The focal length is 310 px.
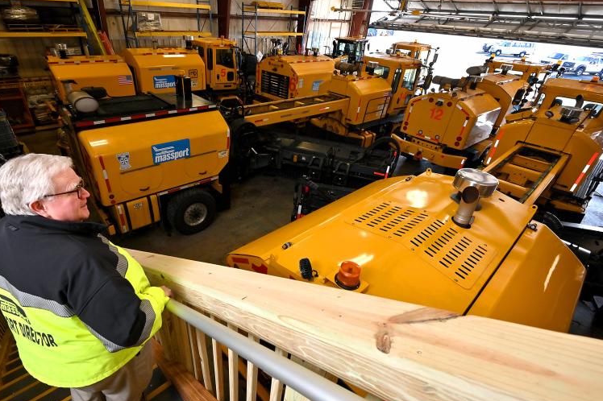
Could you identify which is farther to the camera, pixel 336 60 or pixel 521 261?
pixel 336 60

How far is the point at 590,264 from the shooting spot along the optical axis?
357cm

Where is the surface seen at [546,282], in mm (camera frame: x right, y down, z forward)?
(1658, 562, 2309)

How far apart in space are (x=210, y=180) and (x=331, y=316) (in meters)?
4.75

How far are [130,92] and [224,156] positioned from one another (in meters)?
4.47

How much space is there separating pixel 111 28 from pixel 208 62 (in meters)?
4.79

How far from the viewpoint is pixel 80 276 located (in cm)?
118

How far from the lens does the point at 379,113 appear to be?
352 inches

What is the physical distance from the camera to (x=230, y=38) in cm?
1534

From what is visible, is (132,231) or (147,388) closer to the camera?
(147,388)

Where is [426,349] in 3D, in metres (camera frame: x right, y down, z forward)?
(0.27, 0.33, 0.71)

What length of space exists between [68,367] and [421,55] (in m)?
13.3

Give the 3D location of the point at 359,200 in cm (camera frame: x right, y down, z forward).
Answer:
(51, 0, 294)

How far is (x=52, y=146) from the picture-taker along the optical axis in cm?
782

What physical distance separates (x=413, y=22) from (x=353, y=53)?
6537mm

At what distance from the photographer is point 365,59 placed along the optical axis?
922cm

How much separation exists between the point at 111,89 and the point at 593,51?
32976mm

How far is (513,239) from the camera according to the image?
241 cm

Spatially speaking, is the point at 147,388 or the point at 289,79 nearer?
the point at 147,388

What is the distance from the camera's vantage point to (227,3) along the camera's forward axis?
13.2m

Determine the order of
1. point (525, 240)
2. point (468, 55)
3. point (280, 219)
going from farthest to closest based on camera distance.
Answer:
point (468, 55)
point (280, 219)
point (525, 240)

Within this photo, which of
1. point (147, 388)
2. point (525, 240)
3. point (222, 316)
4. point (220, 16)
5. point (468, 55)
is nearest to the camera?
point (222, 316)

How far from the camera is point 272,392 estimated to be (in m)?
1.12
